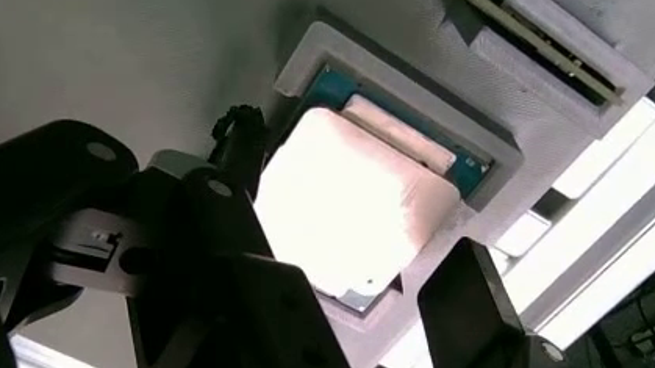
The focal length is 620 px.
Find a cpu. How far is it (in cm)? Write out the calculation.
Location: (355, 202)
Edge pixels: (275, 154), (413, 258)
Size in the image = √((413 − 275)² + (258 − 154)²) = 173 px
Actual size ≈ 4.3 cm
Depth = focal length × actual size ÷ size in the image = 620 × 4.3 ÷ 173 = 15.4 cm
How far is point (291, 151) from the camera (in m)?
0.139
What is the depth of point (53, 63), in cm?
14.5
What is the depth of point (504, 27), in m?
0.119
